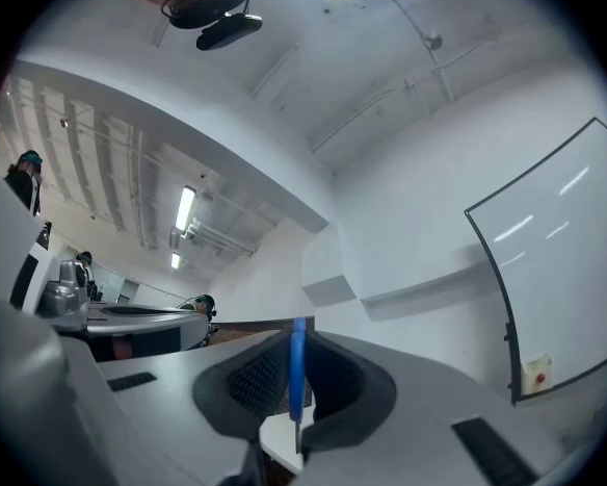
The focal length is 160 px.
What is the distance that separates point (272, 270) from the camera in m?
2.15

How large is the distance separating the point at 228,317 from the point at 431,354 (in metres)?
3.09

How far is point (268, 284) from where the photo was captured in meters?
2.06

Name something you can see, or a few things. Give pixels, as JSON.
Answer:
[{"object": "blue handle", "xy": [297, 369]}]

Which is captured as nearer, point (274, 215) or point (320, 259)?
point (320, 259)

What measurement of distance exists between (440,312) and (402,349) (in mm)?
325

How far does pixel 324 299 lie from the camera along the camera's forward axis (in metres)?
1.16

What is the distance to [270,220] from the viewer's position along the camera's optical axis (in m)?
2.70

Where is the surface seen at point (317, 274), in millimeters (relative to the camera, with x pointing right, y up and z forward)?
(108, -239, 1179)

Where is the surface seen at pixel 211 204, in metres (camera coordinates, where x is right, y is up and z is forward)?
(-1.636, 0.701, 2.542)

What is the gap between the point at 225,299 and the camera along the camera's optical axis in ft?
10.49

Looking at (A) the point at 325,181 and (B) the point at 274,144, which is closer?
(B) the point at 274,144

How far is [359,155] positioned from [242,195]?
1.80 metres

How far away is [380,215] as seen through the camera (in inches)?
46.95

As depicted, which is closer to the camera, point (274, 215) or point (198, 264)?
point (274, 215)

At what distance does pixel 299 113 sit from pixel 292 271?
185.4 cm

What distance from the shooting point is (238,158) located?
906 millimetres

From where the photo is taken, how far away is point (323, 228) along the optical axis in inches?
54.56
